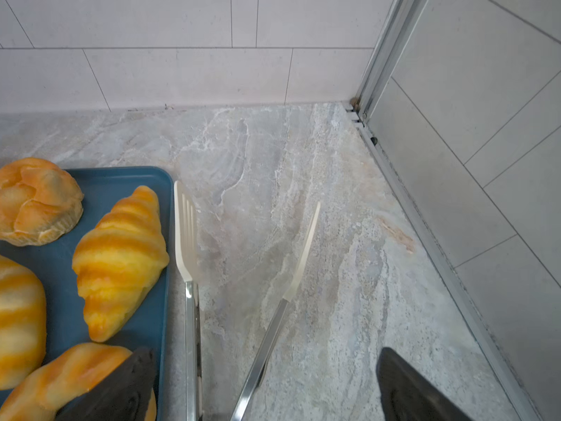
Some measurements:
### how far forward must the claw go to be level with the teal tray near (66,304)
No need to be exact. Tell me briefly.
That'd be 109 mm.

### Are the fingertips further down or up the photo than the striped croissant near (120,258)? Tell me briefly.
The fingertips are further down in the photo.

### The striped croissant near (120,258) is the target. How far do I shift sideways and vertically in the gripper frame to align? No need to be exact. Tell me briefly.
You'd move 117 mm to the left and 26 mm down.

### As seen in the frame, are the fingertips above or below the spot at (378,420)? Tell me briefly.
The fingertips appear above the spot at (378,420) in the frame.

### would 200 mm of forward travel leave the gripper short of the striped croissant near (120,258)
No.

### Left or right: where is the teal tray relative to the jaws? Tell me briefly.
Left, as far as I can tell.

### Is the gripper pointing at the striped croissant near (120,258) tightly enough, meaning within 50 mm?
No.

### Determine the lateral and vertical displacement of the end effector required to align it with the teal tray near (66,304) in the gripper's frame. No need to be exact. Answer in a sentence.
Move the gripper 180 mm to the left and 74 mm down.

